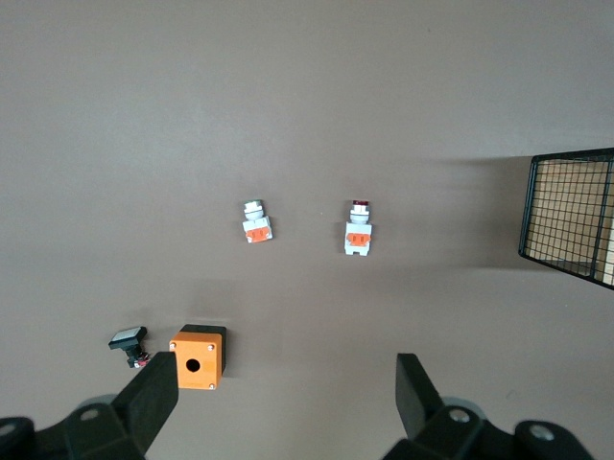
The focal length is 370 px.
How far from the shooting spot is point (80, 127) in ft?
1.868

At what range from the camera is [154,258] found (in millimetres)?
599

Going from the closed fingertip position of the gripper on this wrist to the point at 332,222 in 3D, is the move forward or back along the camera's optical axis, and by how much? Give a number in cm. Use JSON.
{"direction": "forward", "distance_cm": 42.3}

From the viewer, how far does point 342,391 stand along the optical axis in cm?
63.0

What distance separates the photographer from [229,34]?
21.55 inches

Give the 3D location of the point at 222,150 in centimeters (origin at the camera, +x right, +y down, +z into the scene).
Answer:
(-13.5, -12.8, 57.3)

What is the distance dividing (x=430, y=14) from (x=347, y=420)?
25.96 inches

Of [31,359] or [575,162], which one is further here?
[31,359]

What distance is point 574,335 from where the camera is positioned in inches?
23.99

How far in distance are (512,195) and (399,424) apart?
1.397 feet

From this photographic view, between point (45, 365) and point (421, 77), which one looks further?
point (45, 365)

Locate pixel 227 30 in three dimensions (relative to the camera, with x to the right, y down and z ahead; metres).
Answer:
(-0.122, -0.302, 0.546)

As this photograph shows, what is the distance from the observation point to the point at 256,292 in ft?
1.987

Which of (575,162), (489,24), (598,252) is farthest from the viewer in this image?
(489,24)

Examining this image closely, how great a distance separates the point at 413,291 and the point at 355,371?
16.6cm

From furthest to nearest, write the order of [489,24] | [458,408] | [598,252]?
[489,24] > [598,252] > [458,408]

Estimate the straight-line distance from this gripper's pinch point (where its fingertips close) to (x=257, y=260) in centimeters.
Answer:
44.0

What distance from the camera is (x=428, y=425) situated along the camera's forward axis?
0.339 ft

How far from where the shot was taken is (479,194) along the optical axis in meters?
0.578

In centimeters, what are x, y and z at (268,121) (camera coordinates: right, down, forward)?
(-6.4, -17.2, 56.5)

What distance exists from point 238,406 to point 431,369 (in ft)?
1.097

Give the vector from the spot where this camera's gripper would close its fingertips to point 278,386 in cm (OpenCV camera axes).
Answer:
(-4.3, 19.7, 46.6)

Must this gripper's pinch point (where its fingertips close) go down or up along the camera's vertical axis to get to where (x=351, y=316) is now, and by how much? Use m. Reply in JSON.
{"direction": "down", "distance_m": 0.073}

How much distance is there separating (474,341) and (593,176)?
1.004ft

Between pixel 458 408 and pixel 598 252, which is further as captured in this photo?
pixel 598 252

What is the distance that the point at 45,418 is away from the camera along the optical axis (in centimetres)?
64.3

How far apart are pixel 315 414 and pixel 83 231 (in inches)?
19.27
